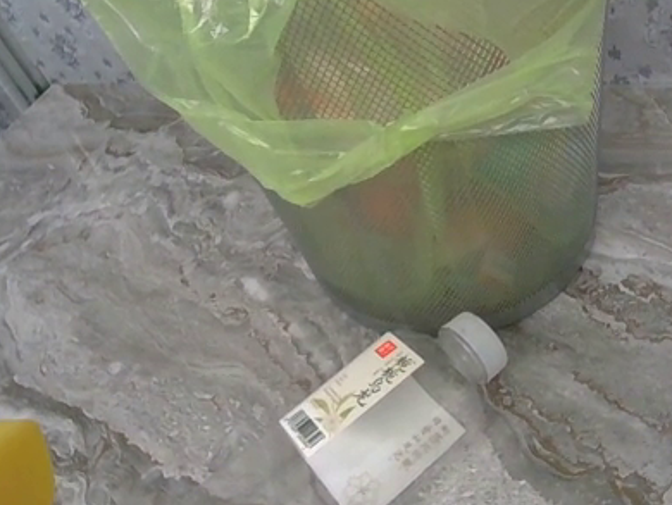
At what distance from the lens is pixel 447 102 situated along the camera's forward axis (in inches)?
10.44

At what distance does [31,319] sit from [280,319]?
0.721 ft

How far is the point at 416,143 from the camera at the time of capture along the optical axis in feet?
0.901

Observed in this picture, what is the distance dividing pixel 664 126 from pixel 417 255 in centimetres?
26.6

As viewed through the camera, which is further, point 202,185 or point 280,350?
point 202,185

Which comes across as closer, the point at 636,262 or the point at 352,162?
the point at 352,162

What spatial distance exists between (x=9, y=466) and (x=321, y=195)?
0.216 m

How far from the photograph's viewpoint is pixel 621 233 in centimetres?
45.1

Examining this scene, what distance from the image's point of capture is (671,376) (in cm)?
37.8

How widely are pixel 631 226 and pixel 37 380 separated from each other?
17.45 inches

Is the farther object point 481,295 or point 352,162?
point 481,295

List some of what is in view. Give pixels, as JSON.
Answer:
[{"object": "labelled bottle", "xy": [378, 423]}]

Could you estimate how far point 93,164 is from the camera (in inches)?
27.24

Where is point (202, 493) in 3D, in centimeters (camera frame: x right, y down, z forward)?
(-7.9, 14.3, 41.7)

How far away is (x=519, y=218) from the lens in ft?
1.192

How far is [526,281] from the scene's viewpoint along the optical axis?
1.318ft

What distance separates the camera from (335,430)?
36.1cm

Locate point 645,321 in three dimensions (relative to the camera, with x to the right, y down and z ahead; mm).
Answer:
(188, 42, 404)
